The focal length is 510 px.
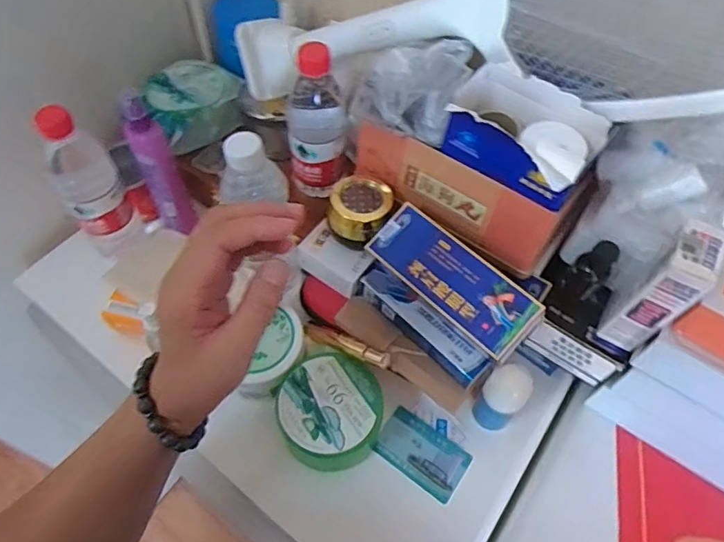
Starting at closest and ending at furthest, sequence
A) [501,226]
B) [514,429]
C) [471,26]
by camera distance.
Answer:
[471,26], [501,226], [514,429]

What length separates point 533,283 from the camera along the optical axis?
1.628ft

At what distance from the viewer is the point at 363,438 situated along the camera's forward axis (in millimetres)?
452

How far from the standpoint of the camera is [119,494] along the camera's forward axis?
0.343 meters

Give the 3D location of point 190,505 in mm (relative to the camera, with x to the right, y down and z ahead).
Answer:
(-458, 624, 1362)

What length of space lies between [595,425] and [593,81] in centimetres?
32.8

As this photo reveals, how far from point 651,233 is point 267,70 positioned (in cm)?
40.4

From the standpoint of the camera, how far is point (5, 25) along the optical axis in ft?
1.052

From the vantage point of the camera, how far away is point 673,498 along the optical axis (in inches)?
19.52

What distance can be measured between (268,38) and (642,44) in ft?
1.185

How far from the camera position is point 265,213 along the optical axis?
10.99 inches

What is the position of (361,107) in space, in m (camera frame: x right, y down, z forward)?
(-0.001, -0.148, 0.455)

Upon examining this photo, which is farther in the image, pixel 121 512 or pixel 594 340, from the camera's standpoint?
pixel 594 340

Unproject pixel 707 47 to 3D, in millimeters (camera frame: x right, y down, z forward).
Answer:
(234, -152, 355)

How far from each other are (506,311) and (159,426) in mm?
279

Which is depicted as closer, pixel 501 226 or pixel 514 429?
pixel 501 226

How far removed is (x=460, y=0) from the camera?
0.421 meters

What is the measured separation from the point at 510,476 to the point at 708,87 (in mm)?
366

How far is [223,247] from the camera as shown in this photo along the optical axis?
0.872 feet

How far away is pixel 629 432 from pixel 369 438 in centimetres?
26.6

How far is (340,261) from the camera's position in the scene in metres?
0.514

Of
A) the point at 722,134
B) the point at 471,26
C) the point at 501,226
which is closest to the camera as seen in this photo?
the point at 722,134

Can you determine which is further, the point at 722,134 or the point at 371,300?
the point at 371,300
